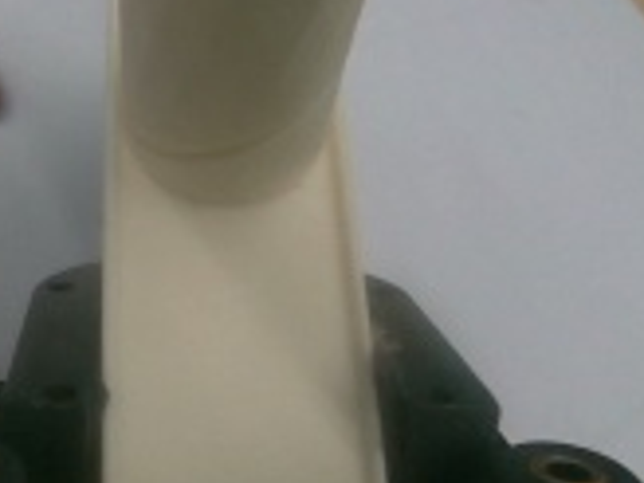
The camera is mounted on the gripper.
### Camera-to-brush located at [237, 335] range? Use cm. Just the number.
8.7

### Judge whether point [422, 41] lies more than 46 centimetres away from the camera. Return a boolean.
false

### What depth would a depth sensor at the camera report for point [237, 119]? Use cm. Just the number.
9.3

